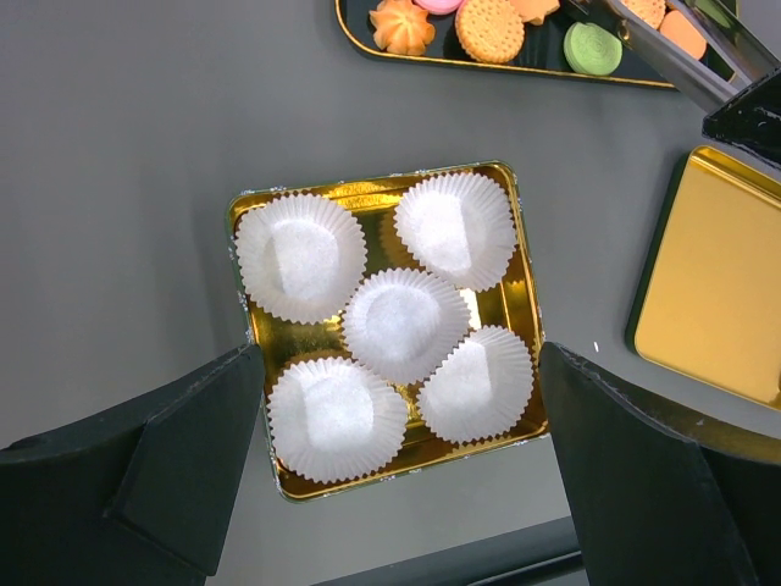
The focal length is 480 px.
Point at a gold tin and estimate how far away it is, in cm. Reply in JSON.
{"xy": [705, 320], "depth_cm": 37.6}
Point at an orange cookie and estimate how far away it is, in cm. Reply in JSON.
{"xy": [489, 27], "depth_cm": 32.4}
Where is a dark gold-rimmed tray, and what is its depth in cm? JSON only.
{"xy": [541, 57], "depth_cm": 34.8}
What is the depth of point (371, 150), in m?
0.322
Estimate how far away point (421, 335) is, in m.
0.291
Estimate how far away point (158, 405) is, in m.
0.095
